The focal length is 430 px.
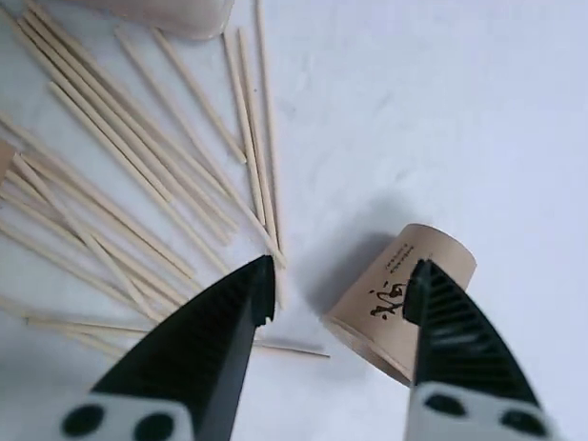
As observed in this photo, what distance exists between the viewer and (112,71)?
0.28 metres

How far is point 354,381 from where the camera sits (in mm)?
303

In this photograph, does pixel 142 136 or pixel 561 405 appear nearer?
pixel 142 136

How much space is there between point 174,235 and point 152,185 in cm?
3.6

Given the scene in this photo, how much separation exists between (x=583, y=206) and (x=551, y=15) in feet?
0.49

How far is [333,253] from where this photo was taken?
30.0 cm

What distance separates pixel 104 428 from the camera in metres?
0.07

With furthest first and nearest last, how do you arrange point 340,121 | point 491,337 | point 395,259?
point 340,121 > point 395,259 > point 491,337

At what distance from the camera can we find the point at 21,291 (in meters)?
0.27

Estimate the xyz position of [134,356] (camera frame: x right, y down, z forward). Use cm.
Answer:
(-3.4, 2.9, 9.3)

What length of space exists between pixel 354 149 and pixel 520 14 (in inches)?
6.54

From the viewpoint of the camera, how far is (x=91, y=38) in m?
0.28

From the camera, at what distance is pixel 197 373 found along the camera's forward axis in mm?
89

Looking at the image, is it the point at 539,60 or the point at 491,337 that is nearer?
the point at 491,337

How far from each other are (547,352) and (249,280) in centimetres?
29.8

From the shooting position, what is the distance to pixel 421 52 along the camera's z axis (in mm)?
309

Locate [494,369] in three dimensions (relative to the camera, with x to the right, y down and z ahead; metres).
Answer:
(0.040, 0.030, 0.086)
